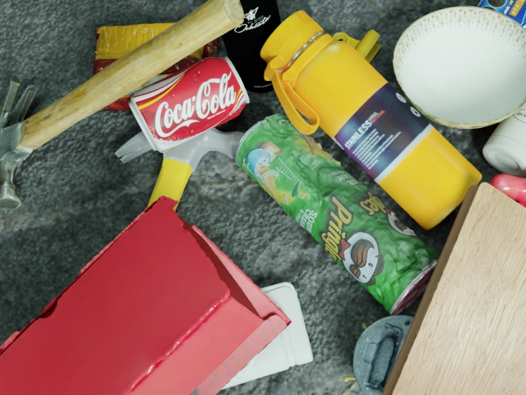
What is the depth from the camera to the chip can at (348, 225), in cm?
67.5
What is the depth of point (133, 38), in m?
0.739
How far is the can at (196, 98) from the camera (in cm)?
69.3
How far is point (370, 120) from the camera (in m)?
0.626
